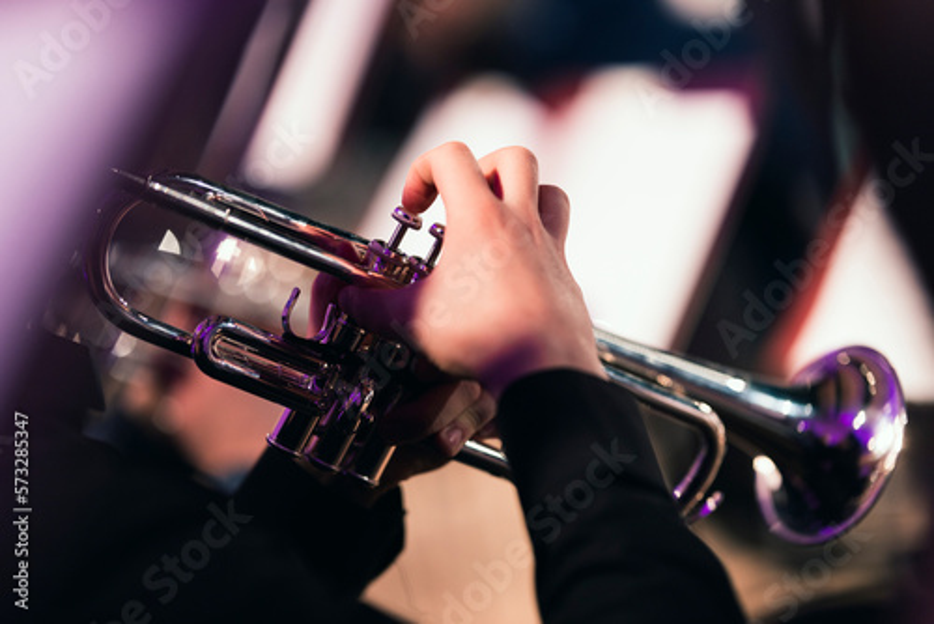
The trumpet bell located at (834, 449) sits 55.1 centimeters from the camera.
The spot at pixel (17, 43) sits 44.5 centimeters from the camera.
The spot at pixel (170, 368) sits 59.6 centimeters from the camera.
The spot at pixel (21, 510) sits 48.3 centimeters from the camera.
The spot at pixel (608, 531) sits 31.0 centimeters from the camera.
